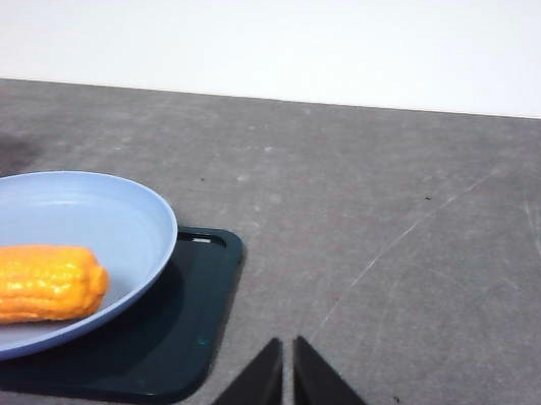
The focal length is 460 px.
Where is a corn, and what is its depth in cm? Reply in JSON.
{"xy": [22, 286], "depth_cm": 25.0}
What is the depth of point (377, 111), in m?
0.665
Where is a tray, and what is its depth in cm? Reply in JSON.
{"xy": [170, 345], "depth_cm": 27.1}
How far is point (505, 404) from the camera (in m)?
0.251
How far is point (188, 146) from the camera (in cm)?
52.7
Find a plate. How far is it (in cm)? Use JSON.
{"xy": [105, 216], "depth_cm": 37.1}
